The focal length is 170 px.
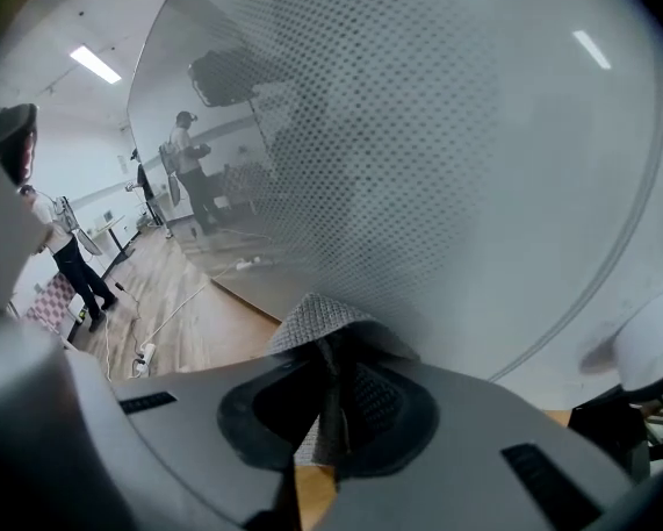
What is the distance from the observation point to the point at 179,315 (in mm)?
1196

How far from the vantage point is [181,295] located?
4.544ft

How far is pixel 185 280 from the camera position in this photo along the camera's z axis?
1.567 metres

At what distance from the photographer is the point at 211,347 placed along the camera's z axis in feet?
3.215

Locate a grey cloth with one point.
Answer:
[314,320]

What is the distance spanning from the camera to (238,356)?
93.2 centimetres
